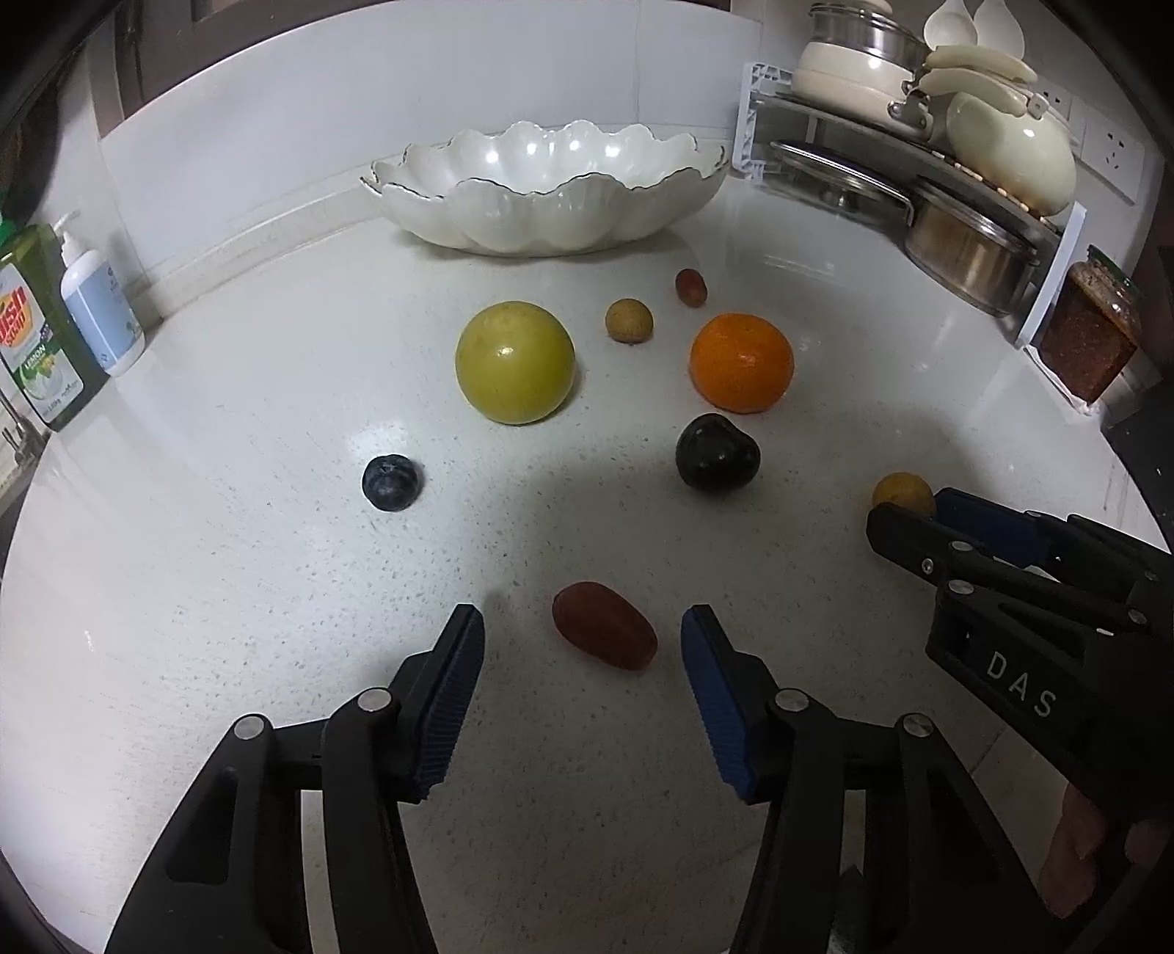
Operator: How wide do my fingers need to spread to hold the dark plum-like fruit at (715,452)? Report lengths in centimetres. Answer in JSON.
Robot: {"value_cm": 2.9}
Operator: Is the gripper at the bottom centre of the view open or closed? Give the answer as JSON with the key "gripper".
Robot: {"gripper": "open"}
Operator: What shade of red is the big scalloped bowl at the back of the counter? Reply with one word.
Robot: White
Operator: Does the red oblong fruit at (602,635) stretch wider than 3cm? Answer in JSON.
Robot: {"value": false}
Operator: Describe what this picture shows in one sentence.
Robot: Various fruits lie spread out on a white kitchen counter in front of a scalloped white bowl, with black grippers reaching in and cookware on a rack in the back corner.
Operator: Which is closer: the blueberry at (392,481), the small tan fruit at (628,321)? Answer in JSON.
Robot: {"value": "blueberry"}
